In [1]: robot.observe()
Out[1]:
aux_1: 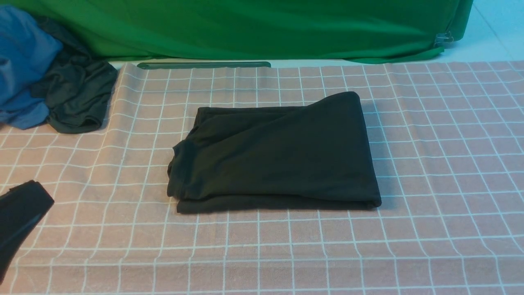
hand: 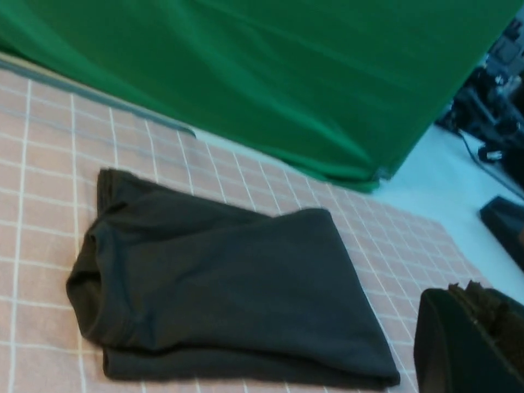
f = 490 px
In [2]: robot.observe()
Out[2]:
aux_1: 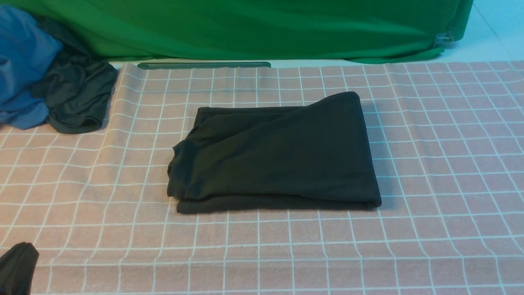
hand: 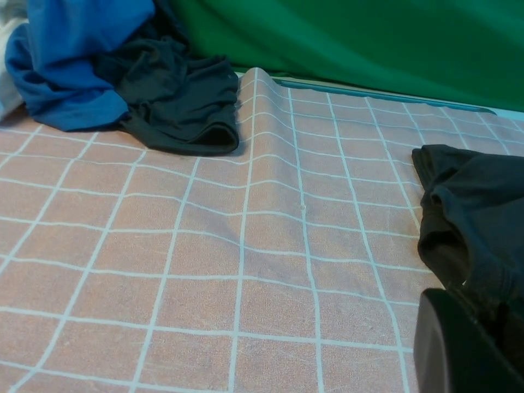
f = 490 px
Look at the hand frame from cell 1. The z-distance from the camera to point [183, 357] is 405 millimeters.
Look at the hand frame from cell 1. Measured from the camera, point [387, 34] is 773 millimeters away.
